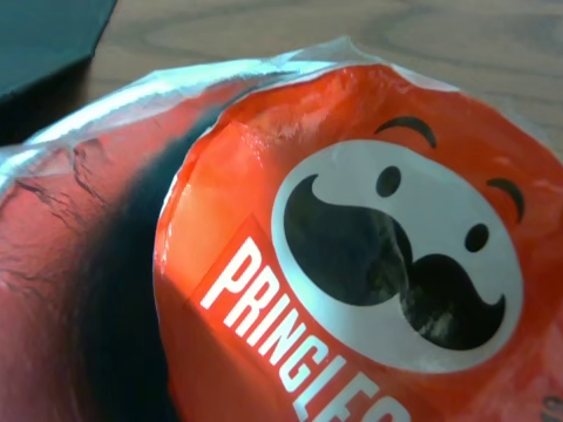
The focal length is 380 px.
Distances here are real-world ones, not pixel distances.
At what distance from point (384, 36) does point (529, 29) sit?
0.283 feet

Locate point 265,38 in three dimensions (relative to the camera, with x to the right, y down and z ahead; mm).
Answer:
(-8, -94, 207)

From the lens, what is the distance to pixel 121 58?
0.665 feet

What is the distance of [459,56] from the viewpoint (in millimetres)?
197

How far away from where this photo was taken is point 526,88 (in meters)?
0.186

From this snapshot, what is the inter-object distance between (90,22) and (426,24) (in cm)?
18.8

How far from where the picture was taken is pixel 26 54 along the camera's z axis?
0.205 m

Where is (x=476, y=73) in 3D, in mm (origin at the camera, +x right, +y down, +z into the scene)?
(103, -72, 192)

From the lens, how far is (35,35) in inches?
8.38

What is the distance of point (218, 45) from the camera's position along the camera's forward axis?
205 mm

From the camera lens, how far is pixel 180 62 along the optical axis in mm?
200

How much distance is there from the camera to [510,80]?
18.9cm

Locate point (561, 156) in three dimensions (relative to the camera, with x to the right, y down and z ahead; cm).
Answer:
(13.0, -2.5, 16.6)

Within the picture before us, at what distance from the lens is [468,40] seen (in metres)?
0.203

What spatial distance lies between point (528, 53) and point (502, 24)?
25 millimetres
